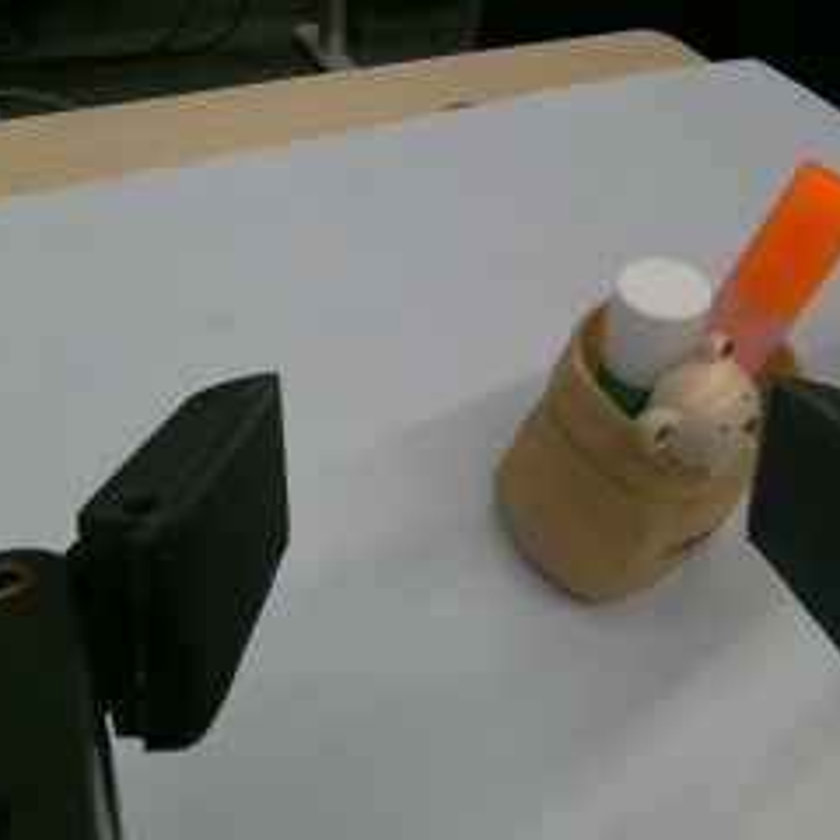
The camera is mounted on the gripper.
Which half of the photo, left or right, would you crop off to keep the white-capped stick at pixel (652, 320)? Left
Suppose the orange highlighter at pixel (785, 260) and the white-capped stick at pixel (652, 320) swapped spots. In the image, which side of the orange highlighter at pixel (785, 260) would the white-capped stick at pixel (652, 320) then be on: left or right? Right
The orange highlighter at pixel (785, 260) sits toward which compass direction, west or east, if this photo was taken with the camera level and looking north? East
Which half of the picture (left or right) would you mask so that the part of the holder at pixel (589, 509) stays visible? Left
